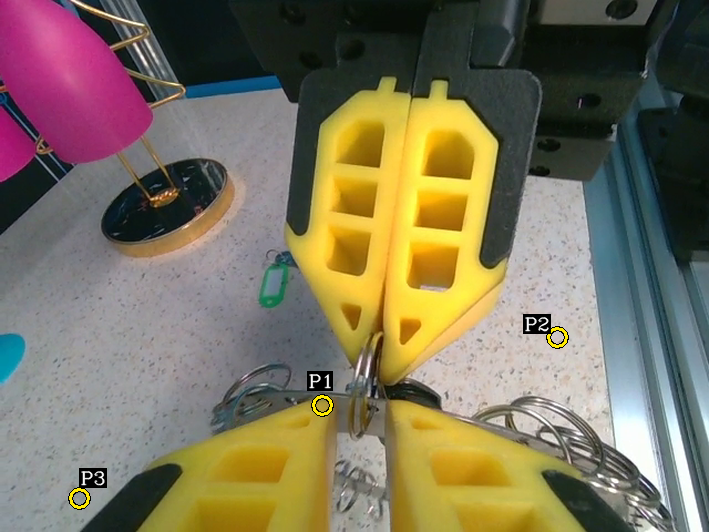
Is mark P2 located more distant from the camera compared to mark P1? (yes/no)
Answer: yes
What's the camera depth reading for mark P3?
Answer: roughly 29.6 cm
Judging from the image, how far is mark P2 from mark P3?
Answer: roughly 35.0 cm
